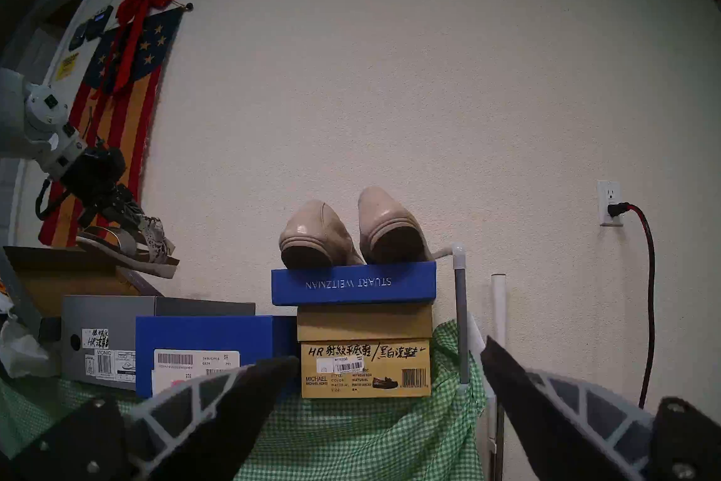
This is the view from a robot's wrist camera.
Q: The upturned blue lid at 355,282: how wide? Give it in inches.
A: Just about 1.4 in.
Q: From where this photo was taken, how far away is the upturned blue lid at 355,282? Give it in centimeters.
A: Maybe 29.6 cm.
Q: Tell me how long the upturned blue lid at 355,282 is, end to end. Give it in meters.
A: Roughly 0.167 m.
